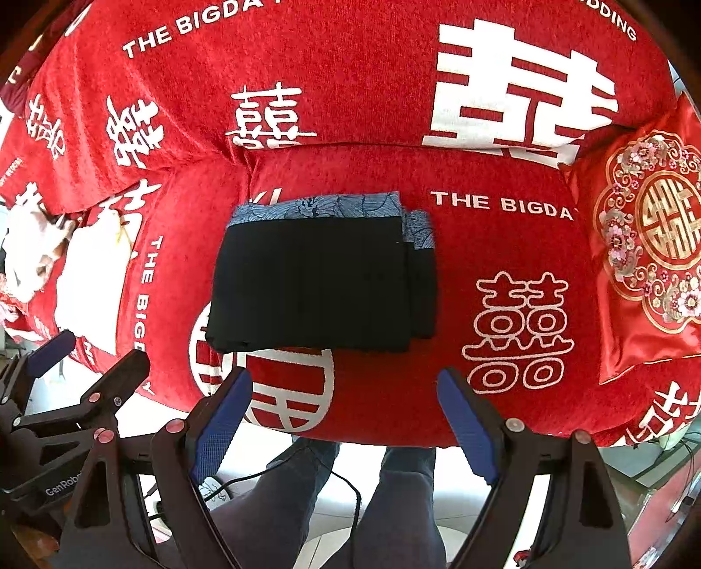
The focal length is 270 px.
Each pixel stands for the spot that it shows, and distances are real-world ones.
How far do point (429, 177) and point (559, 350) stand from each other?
343 mm

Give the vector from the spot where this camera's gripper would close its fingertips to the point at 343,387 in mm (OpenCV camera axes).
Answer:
(-2, 86, 226)

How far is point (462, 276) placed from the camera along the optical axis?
35.0cm

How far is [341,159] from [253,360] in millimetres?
371

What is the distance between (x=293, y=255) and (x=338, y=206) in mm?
83

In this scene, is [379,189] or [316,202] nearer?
[316,202]

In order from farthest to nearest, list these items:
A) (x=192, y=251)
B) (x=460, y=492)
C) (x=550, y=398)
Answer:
(x=460, y=492) → (x=192, y=251) → (x=550, y=398)

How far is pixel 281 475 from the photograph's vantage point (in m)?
0.46

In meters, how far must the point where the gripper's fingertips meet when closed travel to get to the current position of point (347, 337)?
0.16

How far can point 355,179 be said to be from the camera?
419 mm

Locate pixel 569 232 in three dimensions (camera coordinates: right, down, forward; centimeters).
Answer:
(38.9, -11.4, 33.3)

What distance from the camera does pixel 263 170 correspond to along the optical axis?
48.6 cm

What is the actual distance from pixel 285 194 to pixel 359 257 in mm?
222

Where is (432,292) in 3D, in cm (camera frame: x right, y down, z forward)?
(10.7, -0.7, 31.5)

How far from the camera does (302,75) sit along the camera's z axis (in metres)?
0.31

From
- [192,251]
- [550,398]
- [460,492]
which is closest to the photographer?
[550,398]

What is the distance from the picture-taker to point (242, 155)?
1.532 ft

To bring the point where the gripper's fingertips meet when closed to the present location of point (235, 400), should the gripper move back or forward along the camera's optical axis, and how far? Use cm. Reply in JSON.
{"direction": "back", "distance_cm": 2.6}

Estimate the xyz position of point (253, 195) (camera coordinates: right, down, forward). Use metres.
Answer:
(-0.177, -0.200, 0.480)

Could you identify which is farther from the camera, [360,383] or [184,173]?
[184,173]

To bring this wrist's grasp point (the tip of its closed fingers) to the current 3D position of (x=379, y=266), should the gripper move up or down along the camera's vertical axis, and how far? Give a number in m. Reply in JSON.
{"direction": "up", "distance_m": 0.072}

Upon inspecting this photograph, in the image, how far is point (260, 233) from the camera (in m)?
0.34

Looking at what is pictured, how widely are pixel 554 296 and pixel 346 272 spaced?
1.035ft

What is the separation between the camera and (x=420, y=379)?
0.34 m

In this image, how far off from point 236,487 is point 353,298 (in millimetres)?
1057

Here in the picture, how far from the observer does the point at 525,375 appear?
0.31 m
